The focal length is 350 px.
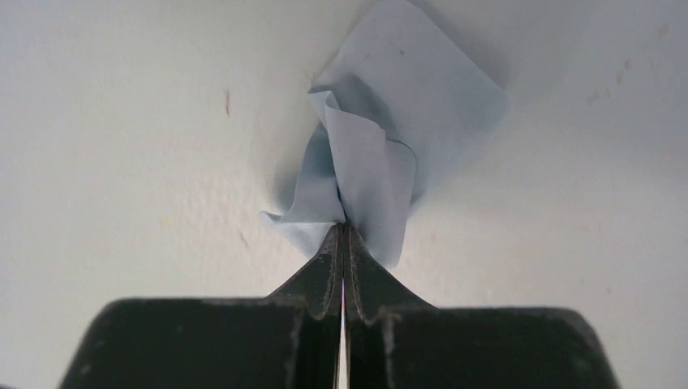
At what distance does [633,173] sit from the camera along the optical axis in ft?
0.508

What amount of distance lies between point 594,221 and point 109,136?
0.771ft

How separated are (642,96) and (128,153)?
0.757 ft

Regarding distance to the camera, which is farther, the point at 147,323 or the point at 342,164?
the point at 342,164

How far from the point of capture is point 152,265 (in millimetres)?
193

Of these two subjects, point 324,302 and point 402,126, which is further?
point 402,126

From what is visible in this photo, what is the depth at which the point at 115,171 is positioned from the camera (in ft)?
0.569

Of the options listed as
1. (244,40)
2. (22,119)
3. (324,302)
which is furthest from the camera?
(22,119)

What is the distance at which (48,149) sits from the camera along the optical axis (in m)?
0.171

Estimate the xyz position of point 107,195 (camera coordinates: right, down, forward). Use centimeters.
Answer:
(-12.3, 0.1, 17.9)

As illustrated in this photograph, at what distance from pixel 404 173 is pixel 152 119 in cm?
11.9

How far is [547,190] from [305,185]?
112 mm

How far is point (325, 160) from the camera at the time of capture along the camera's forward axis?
0.526ft

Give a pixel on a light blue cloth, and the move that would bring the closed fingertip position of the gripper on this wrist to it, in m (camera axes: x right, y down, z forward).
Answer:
(375,162), offset (0.014, -0.031, 0.007)

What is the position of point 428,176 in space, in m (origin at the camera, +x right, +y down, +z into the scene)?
(0.038, -0.009, 0.162)

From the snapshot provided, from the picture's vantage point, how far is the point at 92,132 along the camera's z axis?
166 millimetres

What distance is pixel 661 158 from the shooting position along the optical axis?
151 mm

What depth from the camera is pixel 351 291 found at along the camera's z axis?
0.269 ft
